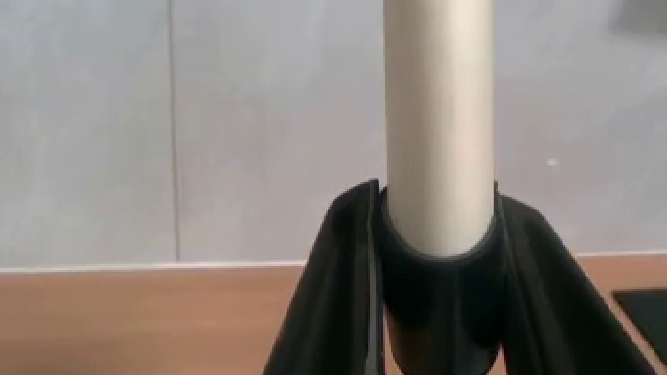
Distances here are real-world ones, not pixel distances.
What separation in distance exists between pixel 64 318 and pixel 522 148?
1.658 ft

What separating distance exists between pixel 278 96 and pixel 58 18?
204 mm

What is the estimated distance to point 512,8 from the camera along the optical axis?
1.934ft

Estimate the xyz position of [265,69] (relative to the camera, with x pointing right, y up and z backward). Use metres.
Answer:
(-0.065, 0.114, -0.623)

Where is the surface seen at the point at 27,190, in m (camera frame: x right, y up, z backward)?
(-0.308, -0.004, -0.653)

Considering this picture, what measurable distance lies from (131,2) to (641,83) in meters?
0.519

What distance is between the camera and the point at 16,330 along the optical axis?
0.577 metres

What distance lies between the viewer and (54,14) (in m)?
0.562

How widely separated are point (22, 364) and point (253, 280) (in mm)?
239

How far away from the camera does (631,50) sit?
63.2 cm

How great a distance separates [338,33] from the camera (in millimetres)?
610

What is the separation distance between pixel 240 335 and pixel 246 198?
0.531 ft

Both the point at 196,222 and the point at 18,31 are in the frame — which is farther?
the point at 196,222

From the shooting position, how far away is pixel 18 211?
66.5 centimetres

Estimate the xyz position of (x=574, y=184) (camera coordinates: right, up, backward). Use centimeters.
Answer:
(29.0, 0.4, -72.4)

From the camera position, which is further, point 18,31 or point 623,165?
point 623,165

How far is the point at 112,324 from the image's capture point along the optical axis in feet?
1.982

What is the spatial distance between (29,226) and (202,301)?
0.653 feet

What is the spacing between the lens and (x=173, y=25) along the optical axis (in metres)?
0.586

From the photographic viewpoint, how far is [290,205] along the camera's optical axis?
2.339 feet
